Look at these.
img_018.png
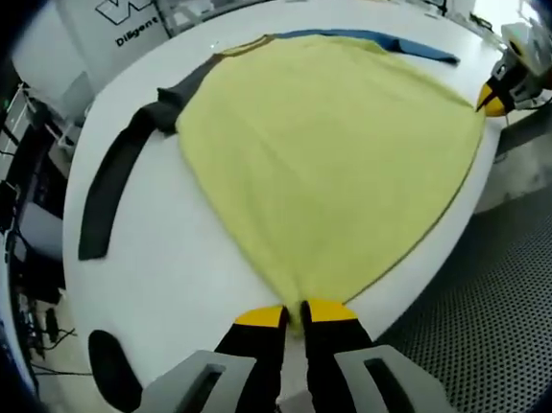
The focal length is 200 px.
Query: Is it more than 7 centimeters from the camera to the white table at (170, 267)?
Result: Yes.
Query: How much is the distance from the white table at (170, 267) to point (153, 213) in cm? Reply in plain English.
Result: My estimate is 6.2 centimeters.
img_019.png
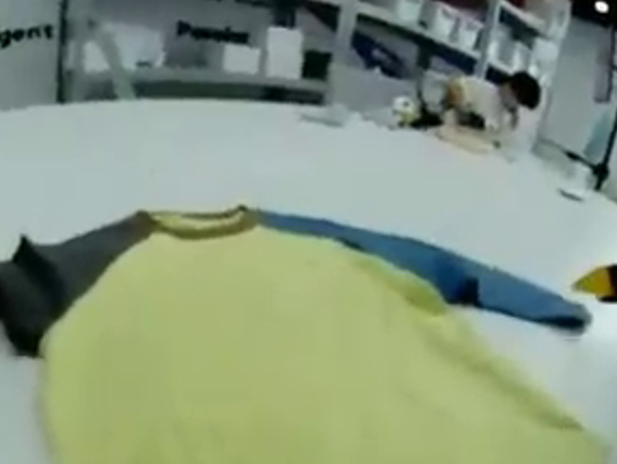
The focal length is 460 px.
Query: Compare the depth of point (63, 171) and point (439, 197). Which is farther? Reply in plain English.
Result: Point (439, 197) is deeper.
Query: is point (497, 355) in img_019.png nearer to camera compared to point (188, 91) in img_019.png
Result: Yes.
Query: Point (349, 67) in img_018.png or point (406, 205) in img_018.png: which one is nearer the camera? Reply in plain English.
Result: That's point (406, 205) in img_018.png.
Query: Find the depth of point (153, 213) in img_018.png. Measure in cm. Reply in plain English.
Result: 17.6 centimeters, roughly.
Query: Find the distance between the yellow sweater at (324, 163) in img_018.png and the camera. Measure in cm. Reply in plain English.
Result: That's 15.9 centimeters.
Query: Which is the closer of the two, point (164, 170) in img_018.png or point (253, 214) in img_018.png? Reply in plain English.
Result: It looks like point (253, 214) in img_018.png is nearer.
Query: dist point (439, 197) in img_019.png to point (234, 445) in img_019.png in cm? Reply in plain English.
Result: Straight line: 63.7 centimeters.
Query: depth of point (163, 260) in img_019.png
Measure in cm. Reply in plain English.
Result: Approximately 38.5 centimeters.
